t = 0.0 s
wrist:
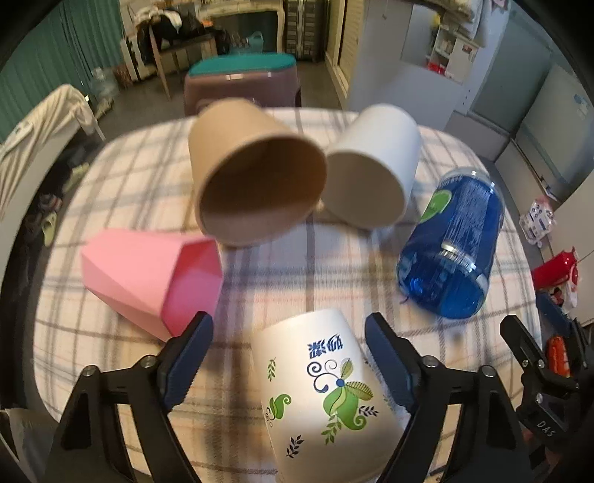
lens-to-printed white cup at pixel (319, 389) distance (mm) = 78
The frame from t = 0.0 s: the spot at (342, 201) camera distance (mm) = 162
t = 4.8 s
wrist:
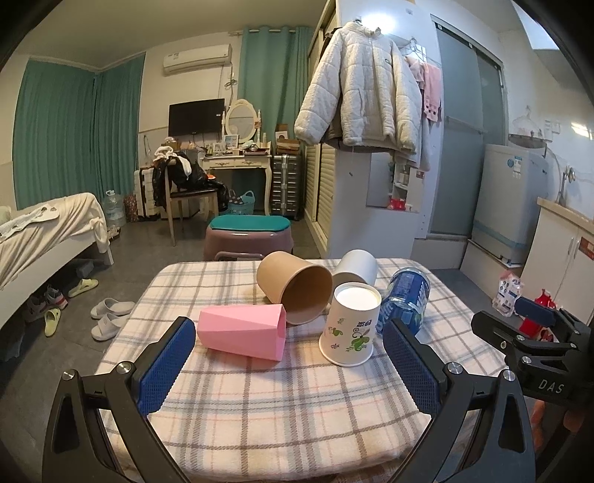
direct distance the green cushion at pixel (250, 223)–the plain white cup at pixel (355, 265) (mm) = 596
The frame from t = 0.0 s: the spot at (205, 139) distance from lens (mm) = 122
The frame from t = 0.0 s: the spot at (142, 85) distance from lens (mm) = 1514
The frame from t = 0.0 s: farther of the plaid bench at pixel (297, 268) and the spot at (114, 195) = spot at (114, 195)
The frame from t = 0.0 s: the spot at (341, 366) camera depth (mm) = 84
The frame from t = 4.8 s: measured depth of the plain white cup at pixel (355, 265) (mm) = 325
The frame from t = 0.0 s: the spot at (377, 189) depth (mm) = 133
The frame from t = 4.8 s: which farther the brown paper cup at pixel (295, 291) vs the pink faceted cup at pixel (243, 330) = brown paper cup
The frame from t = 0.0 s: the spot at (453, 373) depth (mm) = 60
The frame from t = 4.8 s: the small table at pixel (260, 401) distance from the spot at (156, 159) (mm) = 1888
